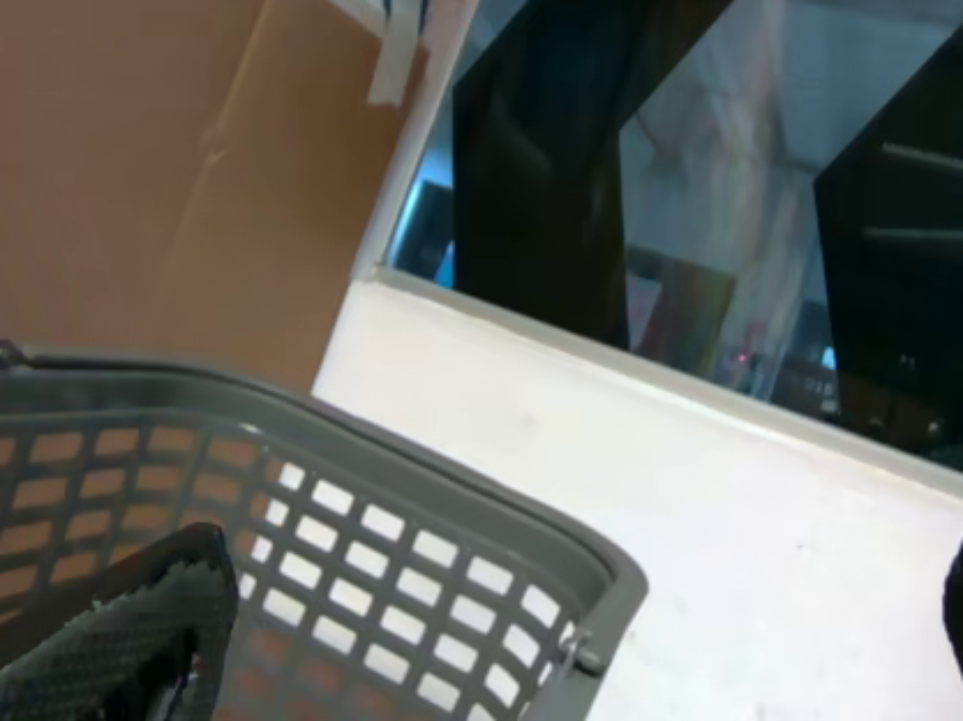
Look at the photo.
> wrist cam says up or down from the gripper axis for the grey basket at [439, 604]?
Down, in its own frame.
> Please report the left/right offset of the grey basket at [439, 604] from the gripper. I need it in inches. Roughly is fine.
Roughly 3 inches to the left.
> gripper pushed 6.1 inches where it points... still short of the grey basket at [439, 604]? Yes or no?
Yes.
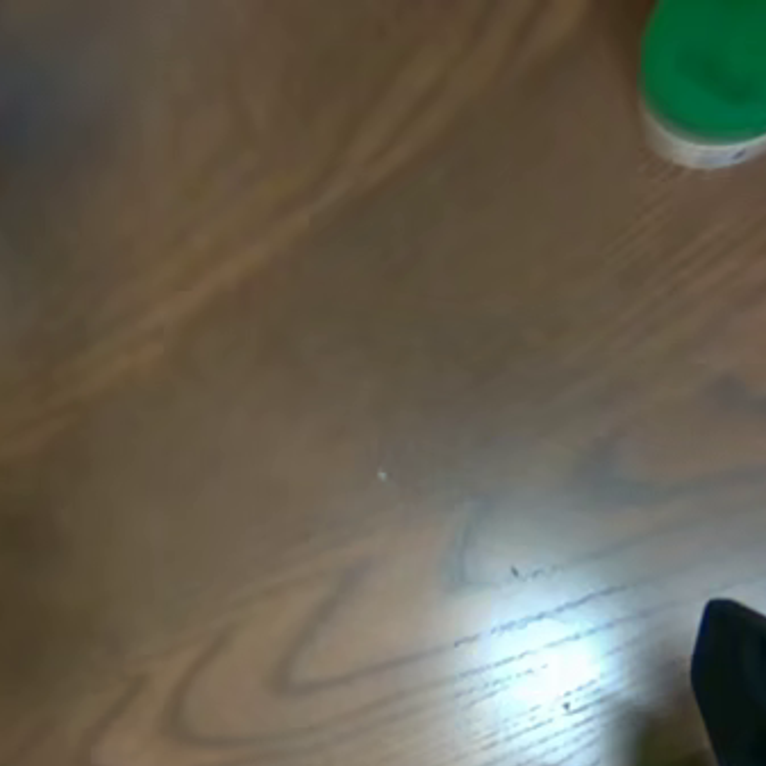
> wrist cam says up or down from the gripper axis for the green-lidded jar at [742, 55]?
Up, in its own frame.
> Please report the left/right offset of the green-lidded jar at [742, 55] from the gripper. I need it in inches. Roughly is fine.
Roughly 6 inches to the right.
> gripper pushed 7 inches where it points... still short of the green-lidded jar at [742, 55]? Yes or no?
Yes.
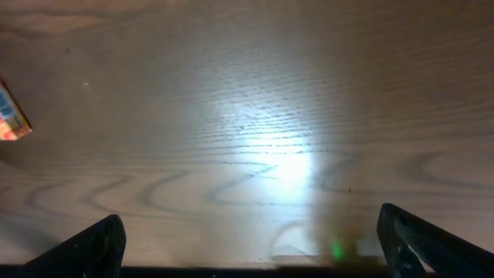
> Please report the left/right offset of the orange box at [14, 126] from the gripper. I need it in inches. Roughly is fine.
Roughly 11 inches to the left.
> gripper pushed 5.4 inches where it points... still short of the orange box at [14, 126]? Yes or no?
Yes.
